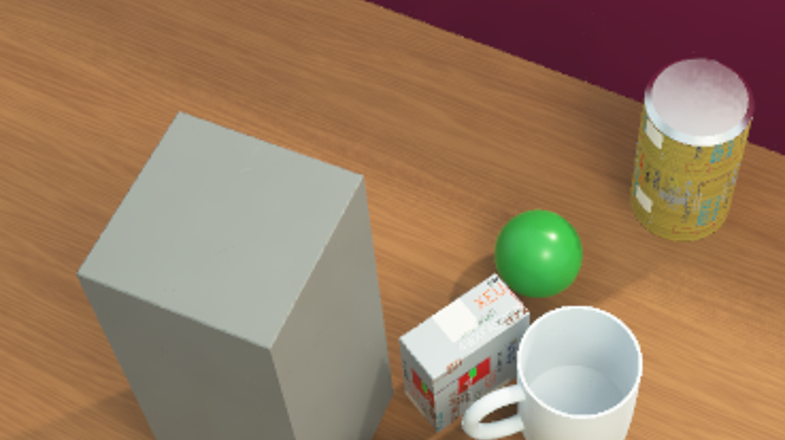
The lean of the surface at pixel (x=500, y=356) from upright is 0°.
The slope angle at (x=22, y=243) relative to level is 0°.
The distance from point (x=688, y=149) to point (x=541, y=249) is 11.1 centimeters.
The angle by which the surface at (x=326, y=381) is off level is 90°.
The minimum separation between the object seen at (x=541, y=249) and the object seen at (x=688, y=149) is 5.0 centimeters.
